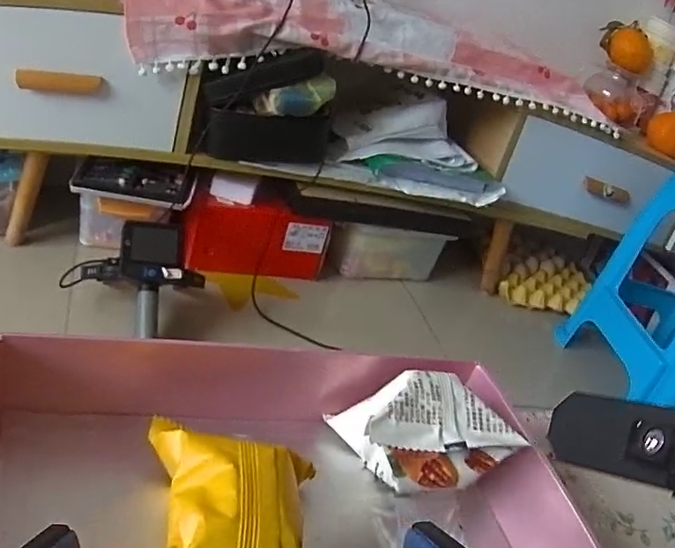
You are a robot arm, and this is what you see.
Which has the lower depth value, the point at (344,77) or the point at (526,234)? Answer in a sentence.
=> The point at (344,77) is nearer the lens.
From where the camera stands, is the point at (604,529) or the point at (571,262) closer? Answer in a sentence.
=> That's the point at (604,529).
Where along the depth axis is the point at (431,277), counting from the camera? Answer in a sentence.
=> The point at (431,277) sits about 129.5 cm away.
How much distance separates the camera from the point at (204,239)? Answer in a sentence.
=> The camera is 103.3 cm from the point at (204,239).
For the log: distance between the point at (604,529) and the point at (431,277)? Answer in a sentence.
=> The distance is about 96.7 cm.
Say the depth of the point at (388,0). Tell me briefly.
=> Approximately 119.7 cm.
